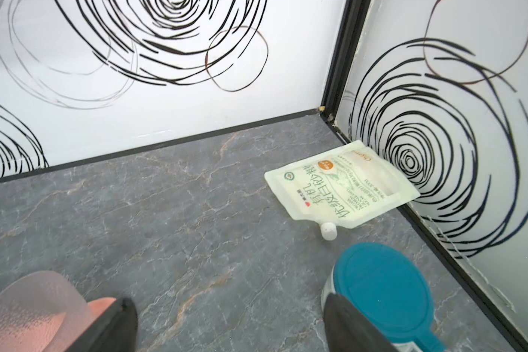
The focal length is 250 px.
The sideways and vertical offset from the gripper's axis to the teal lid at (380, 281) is 5.7 inches to the right and 4.5 inches down.
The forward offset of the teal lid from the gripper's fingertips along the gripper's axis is 4.0 inches.
